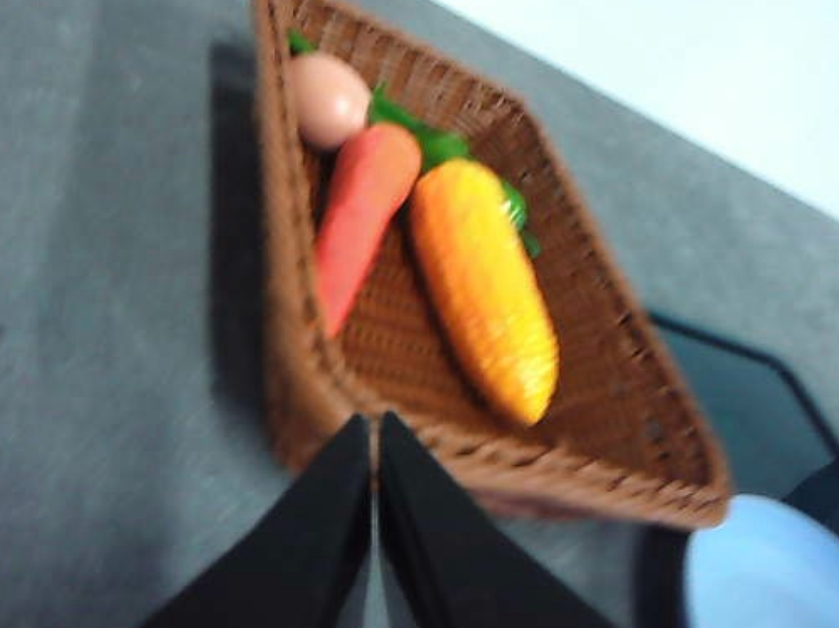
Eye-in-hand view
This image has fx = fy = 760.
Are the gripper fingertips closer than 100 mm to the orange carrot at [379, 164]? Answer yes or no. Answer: No.
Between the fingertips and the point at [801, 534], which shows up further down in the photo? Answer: The point at [801, 534].
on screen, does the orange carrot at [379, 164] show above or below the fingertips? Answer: Above.
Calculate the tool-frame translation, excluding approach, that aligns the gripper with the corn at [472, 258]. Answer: 42 mm right, 51 mm down.
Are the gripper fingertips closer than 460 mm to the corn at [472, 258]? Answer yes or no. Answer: Yes.
